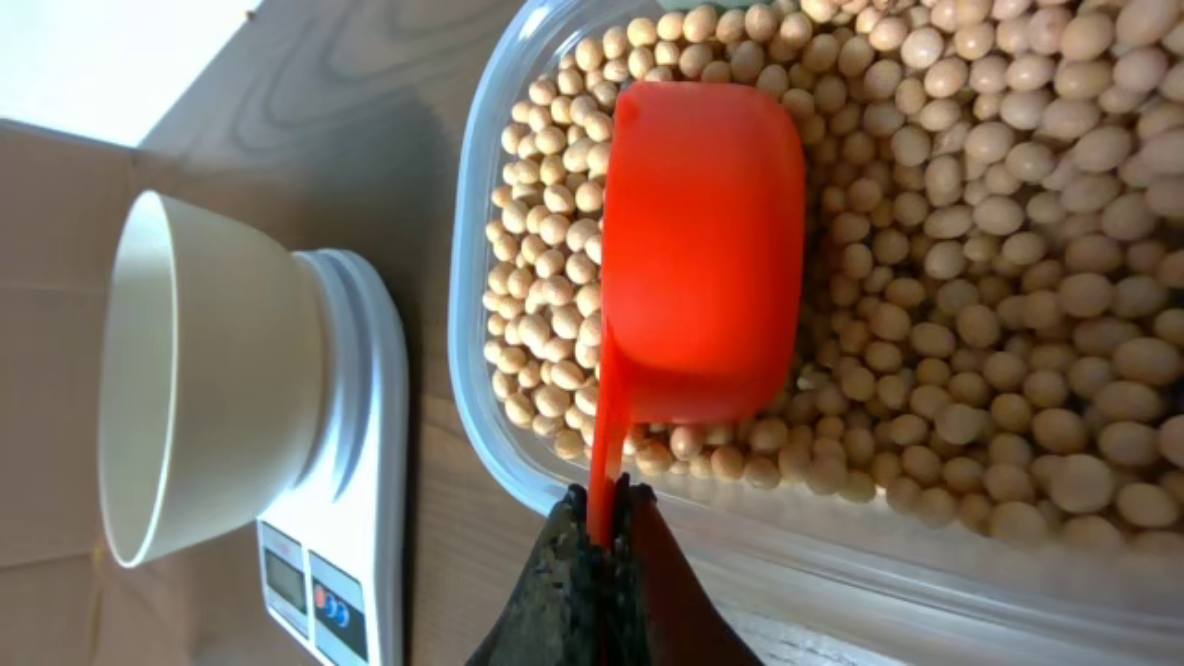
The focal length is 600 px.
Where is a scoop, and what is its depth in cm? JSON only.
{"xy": [705, 191], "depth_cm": 8.5}
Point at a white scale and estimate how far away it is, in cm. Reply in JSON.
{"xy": [330, 524], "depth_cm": 29.9}
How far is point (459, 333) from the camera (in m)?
0.142
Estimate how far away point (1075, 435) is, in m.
0.084
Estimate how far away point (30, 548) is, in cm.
82.6
